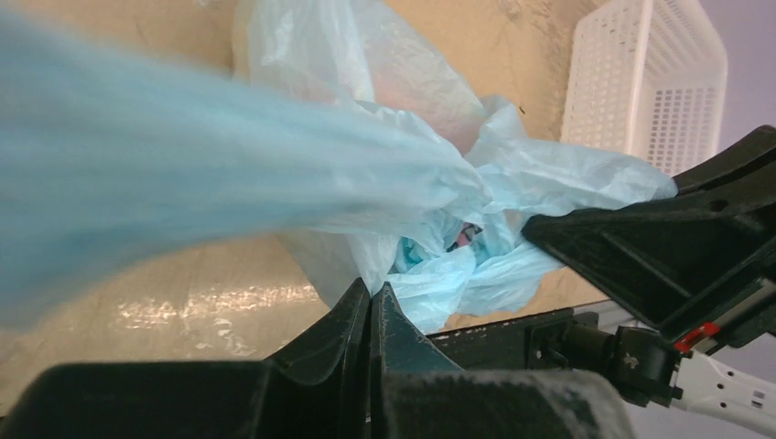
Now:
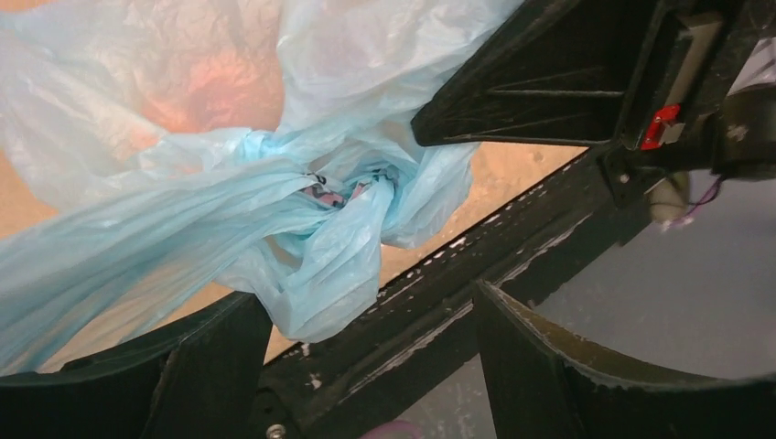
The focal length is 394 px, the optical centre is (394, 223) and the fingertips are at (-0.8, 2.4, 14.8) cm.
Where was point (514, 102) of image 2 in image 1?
[611, 255]
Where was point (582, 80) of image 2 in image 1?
[664, 271]
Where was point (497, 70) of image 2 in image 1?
[623, 225]
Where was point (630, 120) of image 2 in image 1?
[680, 318]
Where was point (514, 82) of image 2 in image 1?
[624, 241]
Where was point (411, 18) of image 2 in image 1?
[601, 164]
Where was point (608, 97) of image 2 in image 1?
[679, 293]
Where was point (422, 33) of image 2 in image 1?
[616, 177]
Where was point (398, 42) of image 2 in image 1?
[589, 172]
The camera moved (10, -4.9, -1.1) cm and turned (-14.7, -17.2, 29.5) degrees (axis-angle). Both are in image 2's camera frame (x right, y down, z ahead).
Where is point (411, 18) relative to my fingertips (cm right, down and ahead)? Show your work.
Same point in image 1: (601, 164)
Lens distortion: small
Without the rotation = (601, 164) rotated by (14.7, 17.2, -29.5) degrees = (708, -145)
Disparity in x = 708 - 411 = 297 px
Pixels from centre = 708 - 394 = 314 px
Depth = (focal length * move right - pixels from centre * move ahead) / disparity = (394 * 10 - 314 * (-1.1)) / 297 = (3940 - (-345.4)) / 297 = 4285.4 / 297 = 14.4 cm
Right of the camera = (x - centre x) * depth / focal length = (411 - 394) * 14.4 / 394 = 0.6 cm
Down from the camera = (y - centre y) * depth / focal length = (18 - 223) * 14.4 / 394 = -7.5 cm
Offset = (right, down, depth) - fingertips = (0.6, -7.5, 14.4) - (-0.8, 2.4, 14.8) = (1.4, -9.9, -0.4) cm
Between the fingers? no
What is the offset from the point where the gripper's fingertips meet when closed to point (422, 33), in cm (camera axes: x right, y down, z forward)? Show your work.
Same point in image 1: (616, 177)
Lens distortion: small
Without the rotation = (616, 177) rotated by (14.7, 17.2, -29.5) degrees = (738, -143)
Disparity in x = 738 - 422 = 316 px
Pixels from centre = 738 - 394 = 344 px
Depth = (focal length * move right - pixels from centre * move ahead) / disparity = (394 * 10 - 344 * (-1.1)) / 316 = (3940 - (-378.4)) / 316 = 4318.4 / 316 = 13.7 cm
Right of the camera = (x - centre x) * depth / focal length = (422 - 394) * 13.7 / 394 = 1.0 cm
Down from the camera = (y - centre y) * depth / focal length = (33 - 223) * 13.7 / 394 = -6.6 cm
Offset = (right, down, depth) - fingertips = (1.0, -6.6, 13.7) - (-0.8, 2.4, 14.8) = (1.8, -9.0, -1.1) cm
Between the fingers? no
